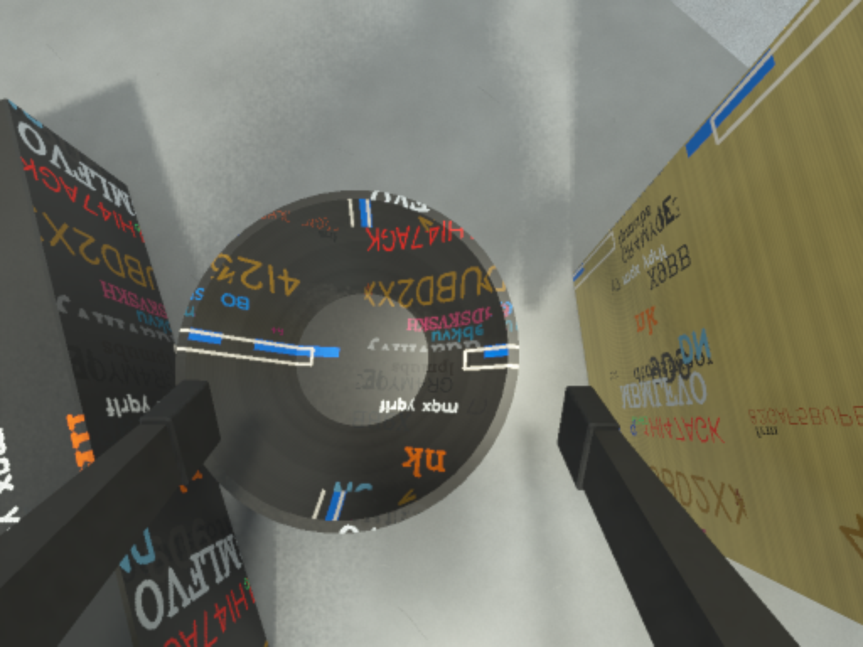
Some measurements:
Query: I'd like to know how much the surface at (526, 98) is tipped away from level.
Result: 0 degrees
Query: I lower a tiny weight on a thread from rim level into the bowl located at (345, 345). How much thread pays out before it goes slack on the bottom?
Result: 1.1 inches
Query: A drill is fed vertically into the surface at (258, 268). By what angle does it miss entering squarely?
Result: 45 degrees
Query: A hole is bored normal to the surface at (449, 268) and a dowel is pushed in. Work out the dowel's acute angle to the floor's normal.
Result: 45 degrees
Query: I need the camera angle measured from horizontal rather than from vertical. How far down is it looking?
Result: 77 degrees
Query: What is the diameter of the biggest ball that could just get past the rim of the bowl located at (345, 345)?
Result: 4.3 inches
